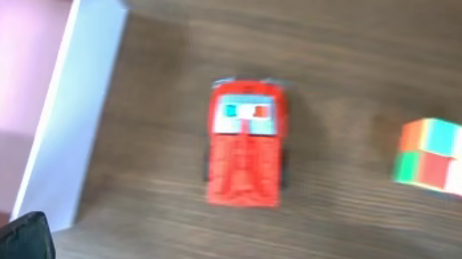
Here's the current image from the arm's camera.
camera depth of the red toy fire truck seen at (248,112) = 30 cm
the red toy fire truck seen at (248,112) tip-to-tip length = 9 cm
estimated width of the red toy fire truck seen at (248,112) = 5 cm
